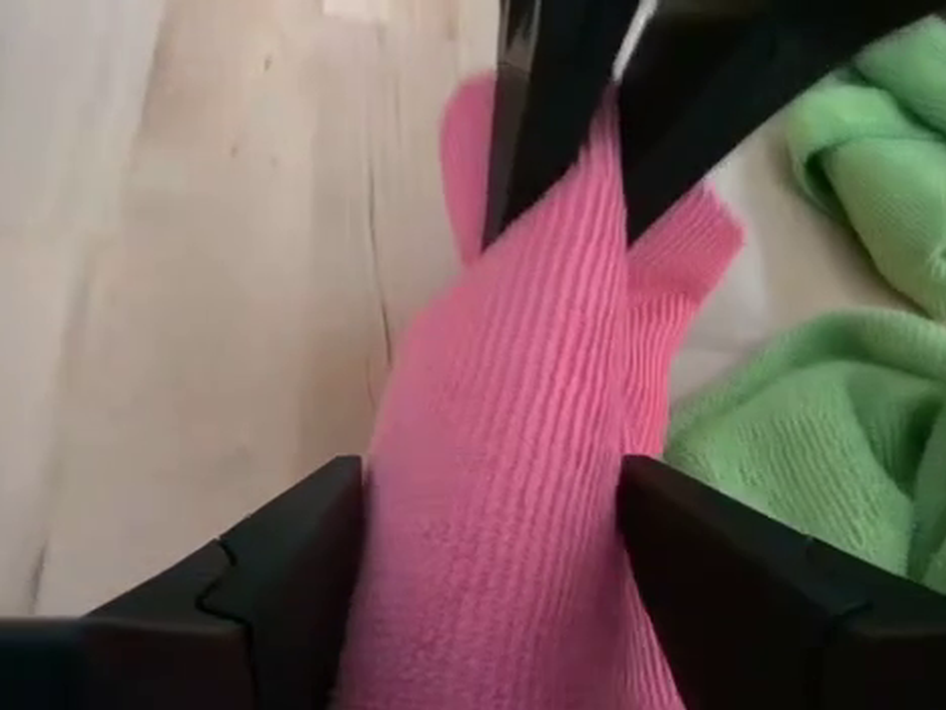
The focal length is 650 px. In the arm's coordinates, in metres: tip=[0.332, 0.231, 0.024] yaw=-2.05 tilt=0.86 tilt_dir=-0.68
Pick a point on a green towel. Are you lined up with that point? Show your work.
Green towel: pixel (870, 435)
Going straight down, the gripper lands at: (502, 479)
Offset right in the picture ≈ 0.103 m
Offset up in the picture ≈ 0.025 m
Picture right, in the arm's axes = (cos(yaw), sin(yaw)) = (cos(-2.05), sin(-2.05)) = (-0.461, -0.887)
Picture up, in the arm's axes = (-sin(yaw), cos(yaw)) = (0.887, -0.461)
Move = offset right * picture right + offset up * picture up = 0.103 * (-0.461, -0.887) + 0.025 * (0.887, -0.461) = (-0.025, -0.103) m
Target = tip + move = (0.332, 0.231) + (-0.025, -0.103) = (0.307, 0.128) m
Distance to move = sqrt((-0.025)^2 + (-0.103)^2) = 0.106 m
Lined up (within 0.02 m)? 0.106 >= 0.02, so no
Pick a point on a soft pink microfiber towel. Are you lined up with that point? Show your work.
Soft pink microfiber towel: pixel (500, 638)
Going straight down, the gripper lands at: (502, 479)
Offset right in the picture ≈ -0.007 m
Offset up in the picture ≈ -0.026 m
Picture right, in the arm's axes = (cos(yaw), sin(yaw)) = (cos(-2.05), sin(-2.05)) = (-0.461, -0.887)
Picture up, in the arm's axes = (-sin(yaw), cos(yaw)) = (0.887, -0.461)
Move = offset right * picture right + offset up * picture up = -0.007 * (-0.461, -0.887) + (-0.026) * (0.887, -0.461) = (-0.020, 0.018) m
Target = tip + move = (0.332, 0.231) + (-0.020, 0.018) = (0.312, 0.249) m
Distance to move = sqrt((-0.020)^2 + 0.018^2) = 0.027 m
Lined up (within 0.02 m)? 0.027 >= 0.02, so no
